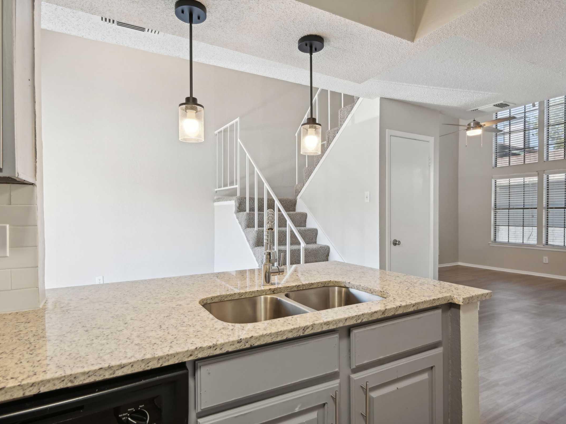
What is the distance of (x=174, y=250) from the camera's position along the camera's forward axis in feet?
14.8

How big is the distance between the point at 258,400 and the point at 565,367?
10.0ft

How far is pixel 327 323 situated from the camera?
1.12 metres

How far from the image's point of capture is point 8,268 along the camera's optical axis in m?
1.20

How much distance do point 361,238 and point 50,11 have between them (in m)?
3.19

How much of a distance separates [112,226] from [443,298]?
394 centimetres

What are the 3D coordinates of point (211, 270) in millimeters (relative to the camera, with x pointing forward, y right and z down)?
(4663, -1021, 837)

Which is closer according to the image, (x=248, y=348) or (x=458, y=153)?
(x=248, y=348)

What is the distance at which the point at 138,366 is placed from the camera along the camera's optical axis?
0.83 m

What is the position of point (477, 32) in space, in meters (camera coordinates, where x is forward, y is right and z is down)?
(1.63, 0.95, -0.88)

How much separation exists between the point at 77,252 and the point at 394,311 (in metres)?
3.98

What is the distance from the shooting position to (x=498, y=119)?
4313 mm

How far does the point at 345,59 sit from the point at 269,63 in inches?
34.1

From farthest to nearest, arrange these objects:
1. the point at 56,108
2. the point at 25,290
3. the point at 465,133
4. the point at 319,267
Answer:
the point at 465,133 > the point at 56,108 > the point at 319,267 > the point at 25,290

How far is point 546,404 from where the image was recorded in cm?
223

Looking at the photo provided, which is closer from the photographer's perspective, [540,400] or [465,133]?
[540,400]

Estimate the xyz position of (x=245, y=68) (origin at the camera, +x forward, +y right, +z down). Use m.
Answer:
(2.74, -0.31, -1.20)

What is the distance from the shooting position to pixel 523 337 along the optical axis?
341cm

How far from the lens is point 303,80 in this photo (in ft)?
9.47

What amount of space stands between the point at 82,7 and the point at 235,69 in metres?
1.39

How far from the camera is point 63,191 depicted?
3.89m

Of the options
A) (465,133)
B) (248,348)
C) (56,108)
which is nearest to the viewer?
(248,348)
